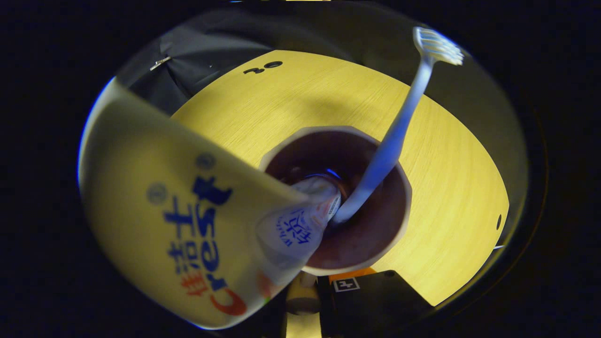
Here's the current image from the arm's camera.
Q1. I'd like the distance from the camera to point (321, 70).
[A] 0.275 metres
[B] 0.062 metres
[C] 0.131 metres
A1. [A]

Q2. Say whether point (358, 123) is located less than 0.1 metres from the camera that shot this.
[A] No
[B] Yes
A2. [A]

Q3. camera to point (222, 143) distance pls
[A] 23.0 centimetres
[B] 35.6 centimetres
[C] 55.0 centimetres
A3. [A]

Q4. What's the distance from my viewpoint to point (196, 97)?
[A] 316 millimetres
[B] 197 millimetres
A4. [A]

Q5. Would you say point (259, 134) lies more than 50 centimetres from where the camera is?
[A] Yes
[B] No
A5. [B]

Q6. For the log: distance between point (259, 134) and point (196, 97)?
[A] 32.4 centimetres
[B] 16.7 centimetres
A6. [A]

